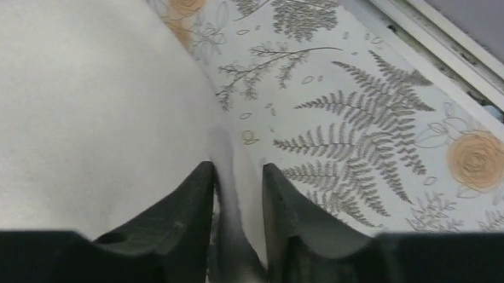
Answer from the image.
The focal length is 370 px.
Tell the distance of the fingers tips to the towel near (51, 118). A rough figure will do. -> My estimate: 16 cm.
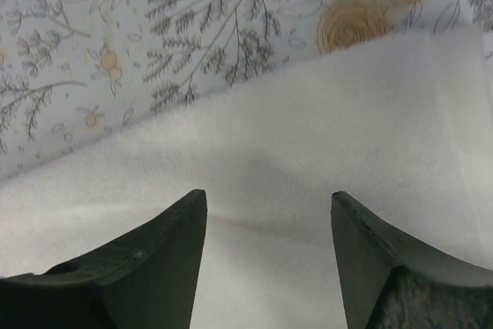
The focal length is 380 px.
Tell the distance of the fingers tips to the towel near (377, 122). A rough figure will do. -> My estimate: 9 cm.
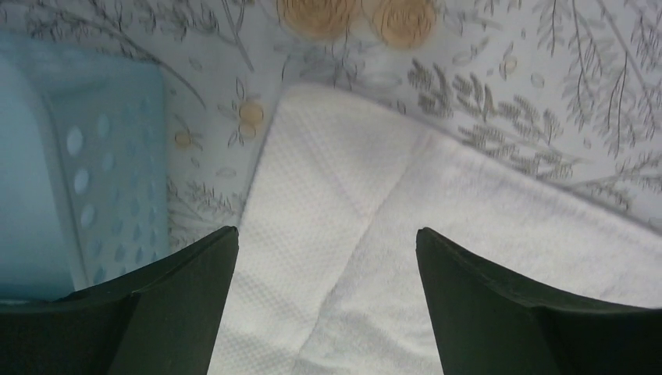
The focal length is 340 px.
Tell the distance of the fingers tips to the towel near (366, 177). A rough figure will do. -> My estimate: 6 cm.
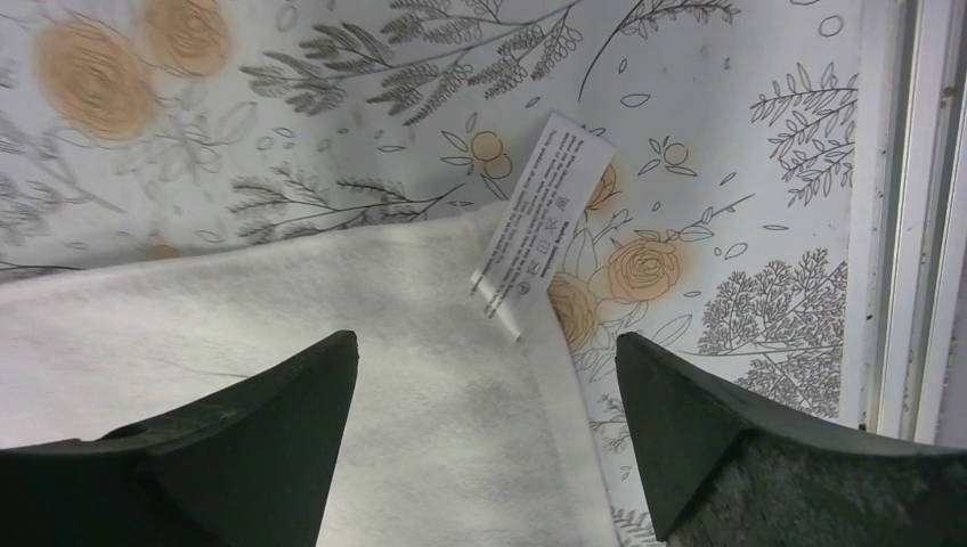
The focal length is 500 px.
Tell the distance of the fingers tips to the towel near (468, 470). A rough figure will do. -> My estimate: 12 cm.
